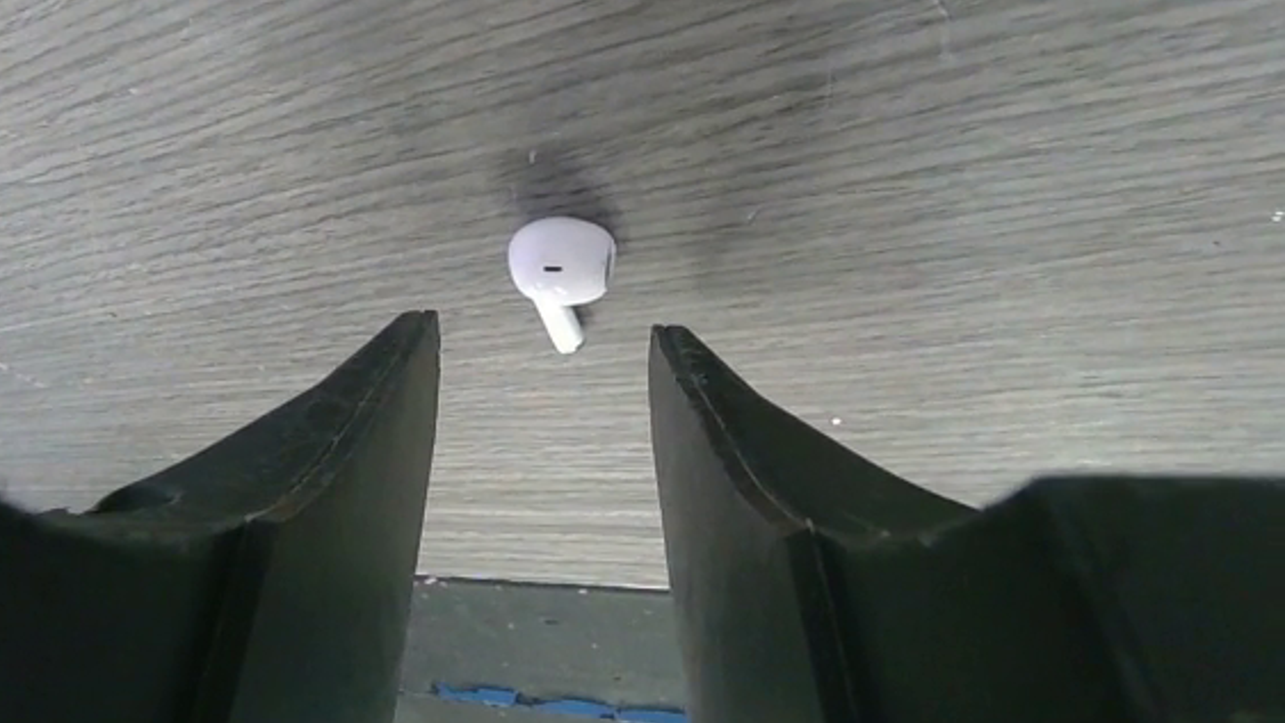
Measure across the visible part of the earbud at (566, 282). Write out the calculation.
True size ≈ 1.7 cm
Opposite edges: (510, 258), (600, 298)
Size in pixels = √((600 − 510)² + (298 − 258)²) = 98 px
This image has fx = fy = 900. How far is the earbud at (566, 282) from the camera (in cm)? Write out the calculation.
Depth = focal length × true size ÷ size in pixels = 900 × 1.7 ÷ 98 = 15.6 cm
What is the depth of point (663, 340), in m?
0.13
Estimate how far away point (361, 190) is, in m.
0.17
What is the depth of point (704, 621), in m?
0.09
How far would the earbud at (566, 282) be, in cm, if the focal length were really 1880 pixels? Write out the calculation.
Depth = focal length × true size ÷ size in pixels = 1880 × 1.7 ÷ 98 = 32.6 cm
